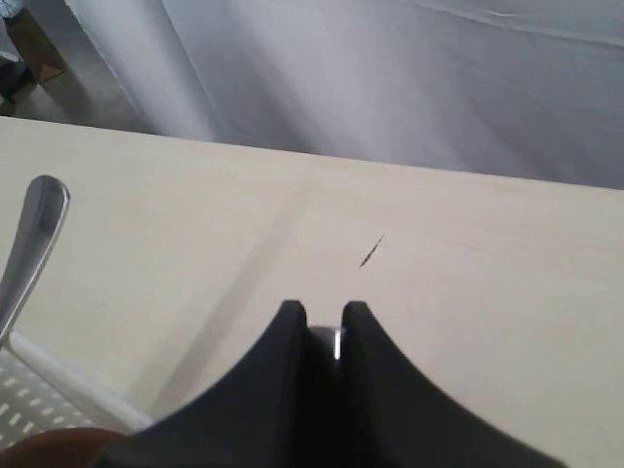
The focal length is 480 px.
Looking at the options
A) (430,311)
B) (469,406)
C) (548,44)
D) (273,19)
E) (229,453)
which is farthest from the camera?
(273,19)

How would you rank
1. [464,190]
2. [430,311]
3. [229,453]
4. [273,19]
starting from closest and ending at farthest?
[229,453] → [430,311] → [464,190] → [273,19]

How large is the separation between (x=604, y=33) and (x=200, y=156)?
41.0 cm

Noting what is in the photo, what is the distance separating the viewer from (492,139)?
0.630m

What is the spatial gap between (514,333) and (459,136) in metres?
0.474

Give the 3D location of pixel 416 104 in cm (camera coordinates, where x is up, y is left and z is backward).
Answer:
(14.8, -14.0, -64.3)

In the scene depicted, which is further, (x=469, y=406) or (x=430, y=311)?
(x=430, y=311)

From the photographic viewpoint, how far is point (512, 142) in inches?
24.31

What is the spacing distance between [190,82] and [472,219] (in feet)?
2.109

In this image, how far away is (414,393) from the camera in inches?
2.99

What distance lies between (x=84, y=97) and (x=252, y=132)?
172.2 cm

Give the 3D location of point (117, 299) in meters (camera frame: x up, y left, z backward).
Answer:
(-0.050, 0.116, -0.288)

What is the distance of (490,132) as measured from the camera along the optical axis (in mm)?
622

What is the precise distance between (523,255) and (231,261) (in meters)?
0.161

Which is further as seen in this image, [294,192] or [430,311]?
[294,192]

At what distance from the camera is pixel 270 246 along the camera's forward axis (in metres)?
0.289

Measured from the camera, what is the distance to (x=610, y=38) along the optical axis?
475mm

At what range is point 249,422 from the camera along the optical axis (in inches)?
2.54

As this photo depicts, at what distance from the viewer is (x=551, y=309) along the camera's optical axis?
0.222 meters

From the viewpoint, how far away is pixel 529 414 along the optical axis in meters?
0.194

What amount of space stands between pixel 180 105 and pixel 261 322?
25.06 inches

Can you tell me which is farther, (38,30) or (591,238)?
(38,30)

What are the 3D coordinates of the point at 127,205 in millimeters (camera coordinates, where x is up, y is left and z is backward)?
(7, 133, -349)
